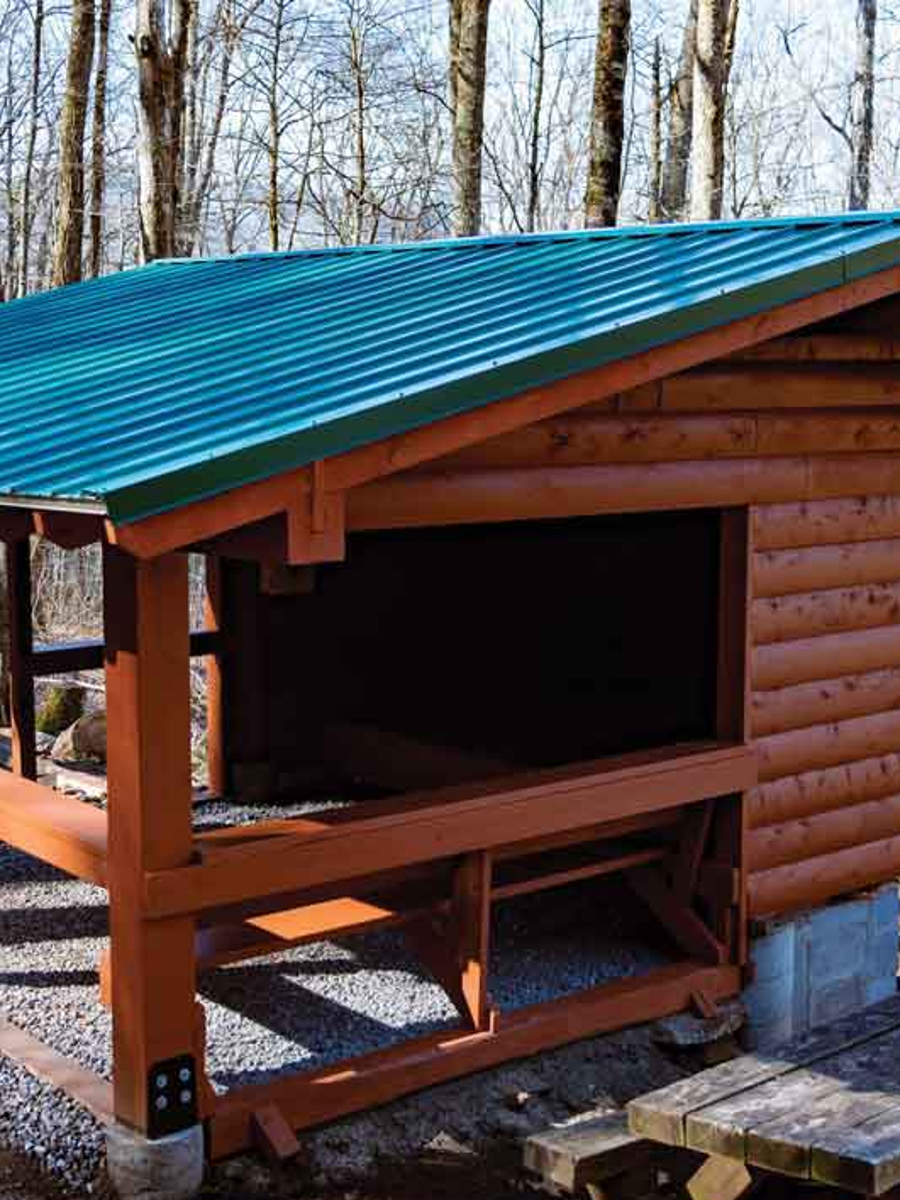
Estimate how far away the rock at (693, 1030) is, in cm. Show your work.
Edges: (653, 1036), (746, 1020)
Actual span: about 37.1 cm
Span in the image = sqrt((746 - 653)^2 + (1036 - 1020)^2) = 94 px
Focal length: about 1720 px
Depth = focal length * actual span / span in the image = 1720 * 37.1 / 94 = 678.9 cm
